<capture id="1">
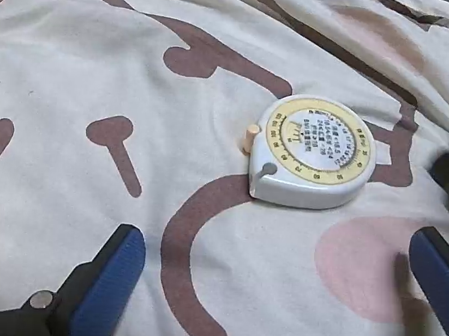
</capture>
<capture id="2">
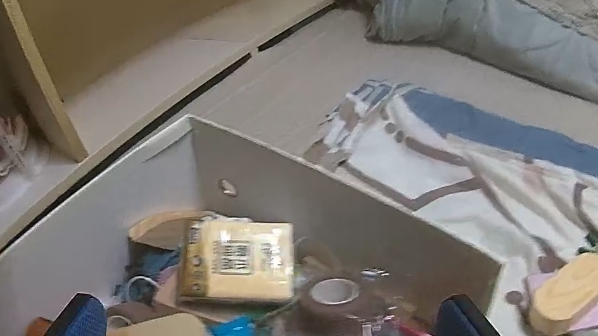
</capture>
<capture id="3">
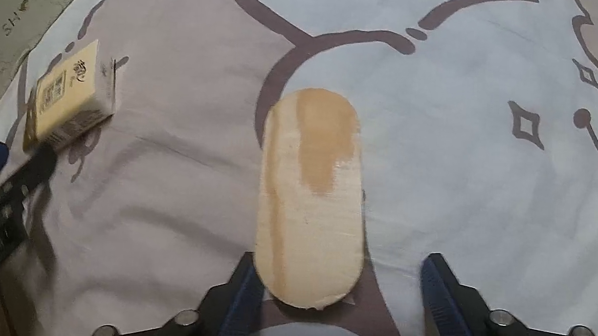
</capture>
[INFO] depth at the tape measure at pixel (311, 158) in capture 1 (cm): 13
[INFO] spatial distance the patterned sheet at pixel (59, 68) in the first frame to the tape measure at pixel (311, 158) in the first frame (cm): 13
